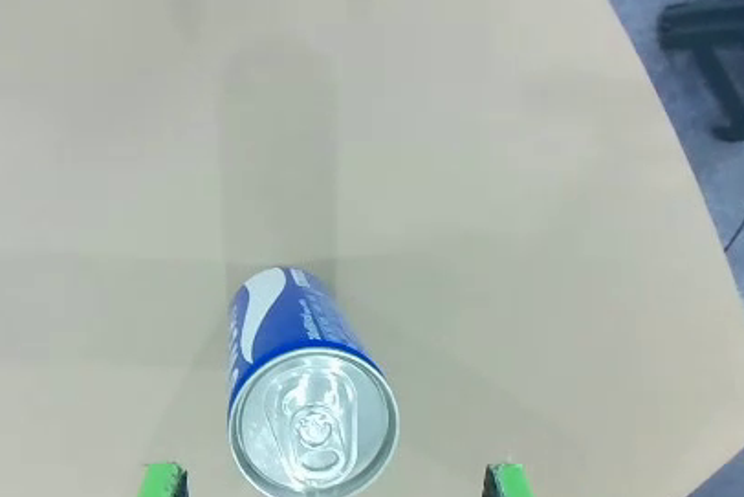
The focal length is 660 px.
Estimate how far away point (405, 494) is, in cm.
35.8
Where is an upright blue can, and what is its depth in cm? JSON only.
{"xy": [308, 395], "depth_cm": 19.5}
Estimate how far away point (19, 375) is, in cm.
30.4
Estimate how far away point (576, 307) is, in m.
0.34
